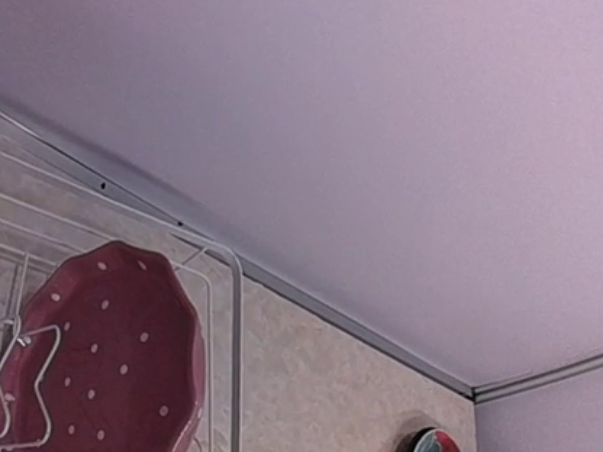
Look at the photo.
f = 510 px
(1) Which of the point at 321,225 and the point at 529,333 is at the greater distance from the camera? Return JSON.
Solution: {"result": "point at 529,333"}
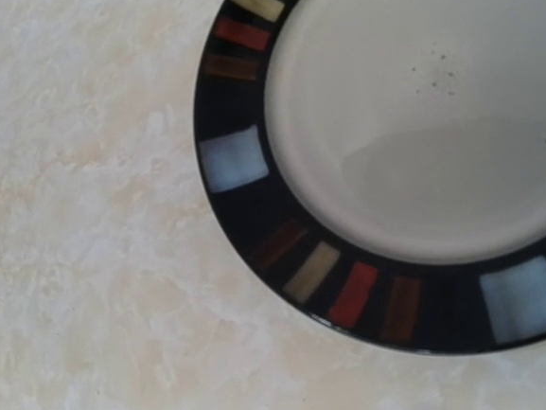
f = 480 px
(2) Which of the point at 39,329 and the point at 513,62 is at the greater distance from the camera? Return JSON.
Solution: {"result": "point at 39,329"}
